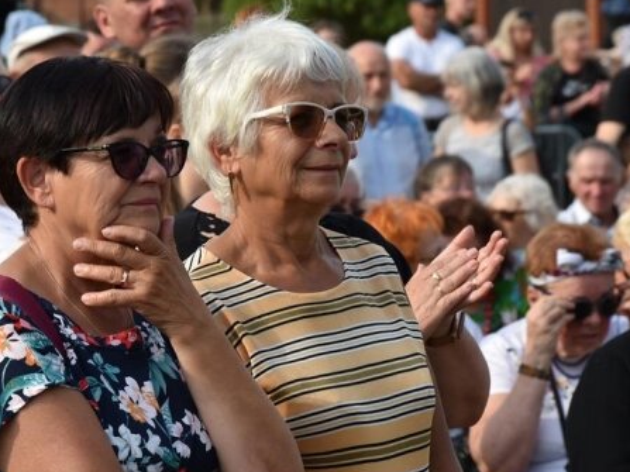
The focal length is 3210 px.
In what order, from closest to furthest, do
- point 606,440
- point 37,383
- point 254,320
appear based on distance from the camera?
point 37,383, point 254,320, point 606,440

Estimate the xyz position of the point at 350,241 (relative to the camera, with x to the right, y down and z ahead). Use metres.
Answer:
(0.07, 0.01, 6.71)

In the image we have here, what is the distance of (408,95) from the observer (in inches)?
903

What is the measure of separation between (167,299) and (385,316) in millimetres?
1242

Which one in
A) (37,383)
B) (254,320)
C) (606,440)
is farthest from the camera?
(606,440)

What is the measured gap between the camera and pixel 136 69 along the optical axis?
538 cm

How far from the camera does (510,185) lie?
14.7 metres

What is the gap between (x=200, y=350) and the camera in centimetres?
526

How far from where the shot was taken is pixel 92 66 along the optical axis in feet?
17.3

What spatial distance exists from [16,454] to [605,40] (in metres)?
39.1

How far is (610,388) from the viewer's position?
27.4ft

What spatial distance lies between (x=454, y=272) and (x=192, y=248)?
618 millimetres

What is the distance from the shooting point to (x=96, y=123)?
5161 mm

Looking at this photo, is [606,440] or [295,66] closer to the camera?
[295,66]

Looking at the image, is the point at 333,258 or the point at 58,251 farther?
the point at 333,258

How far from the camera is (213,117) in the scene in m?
6.31

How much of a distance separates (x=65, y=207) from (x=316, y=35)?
1.32 metres

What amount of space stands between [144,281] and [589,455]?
3.41 m

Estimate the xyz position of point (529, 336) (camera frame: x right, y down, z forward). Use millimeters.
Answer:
(676, 316, 10120)

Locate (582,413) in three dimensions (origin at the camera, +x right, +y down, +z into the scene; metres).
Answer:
(0.70, 0.47, 8.43)

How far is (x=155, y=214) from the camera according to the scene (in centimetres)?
525

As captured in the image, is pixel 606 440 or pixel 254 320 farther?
pixel 606 440

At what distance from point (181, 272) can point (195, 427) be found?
26 centimetres
